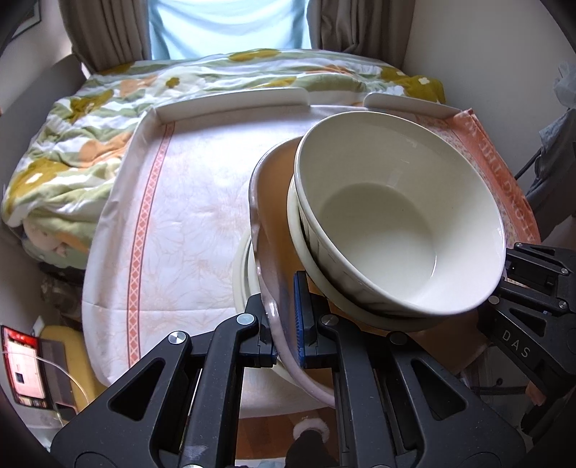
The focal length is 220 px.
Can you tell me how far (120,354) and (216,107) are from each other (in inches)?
15.84

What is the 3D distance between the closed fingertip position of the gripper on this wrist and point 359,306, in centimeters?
5.4

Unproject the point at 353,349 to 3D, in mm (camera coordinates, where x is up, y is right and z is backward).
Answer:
(-42, 22, -62)

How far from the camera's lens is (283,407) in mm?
148

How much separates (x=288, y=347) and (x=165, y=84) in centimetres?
112.7

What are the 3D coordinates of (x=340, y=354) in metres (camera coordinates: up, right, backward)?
(-0.043, 0.017, -0.061)

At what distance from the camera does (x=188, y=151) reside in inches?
12.20

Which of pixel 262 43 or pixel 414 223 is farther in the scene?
pixel 262 43

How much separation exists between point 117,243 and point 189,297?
12.7 cm

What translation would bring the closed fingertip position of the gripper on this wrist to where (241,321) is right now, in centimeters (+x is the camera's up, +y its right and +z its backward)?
(-0.3, -1.7, 5.3)

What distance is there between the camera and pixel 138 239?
0.230 m

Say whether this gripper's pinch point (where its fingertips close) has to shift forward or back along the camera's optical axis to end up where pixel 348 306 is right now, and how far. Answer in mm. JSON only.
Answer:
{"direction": "back", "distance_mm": 44}

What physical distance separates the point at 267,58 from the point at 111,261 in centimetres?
115.7

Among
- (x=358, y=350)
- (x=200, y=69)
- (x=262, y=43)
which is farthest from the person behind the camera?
(x=262, y=43)

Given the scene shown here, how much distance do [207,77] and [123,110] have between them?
413 millimetres

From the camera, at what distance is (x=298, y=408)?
0.485ft

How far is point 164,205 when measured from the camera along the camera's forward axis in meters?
0.258

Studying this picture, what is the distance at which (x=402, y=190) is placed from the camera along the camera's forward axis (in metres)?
0.146

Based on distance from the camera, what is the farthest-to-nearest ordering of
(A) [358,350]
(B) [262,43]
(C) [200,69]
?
(B) [262,43], (C) [200,69], (A) [358,350]

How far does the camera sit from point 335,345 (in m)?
0.069

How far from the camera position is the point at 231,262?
8.86 inches

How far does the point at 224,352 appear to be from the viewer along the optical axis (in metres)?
0.060

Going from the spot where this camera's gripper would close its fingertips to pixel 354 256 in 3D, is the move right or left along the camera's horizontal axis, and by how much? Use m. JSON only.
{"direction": "right", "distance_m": 0.040}

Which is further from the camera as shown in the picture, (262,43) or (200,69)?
(262,43)

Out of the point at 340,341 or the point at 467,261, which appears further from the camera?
the point at 467,261

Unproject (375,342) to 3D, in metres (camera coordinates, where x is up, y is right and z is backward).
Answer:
(-0.045, 0.033, -0.069)

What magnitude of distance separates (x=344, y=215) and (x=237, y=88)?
86.4cm
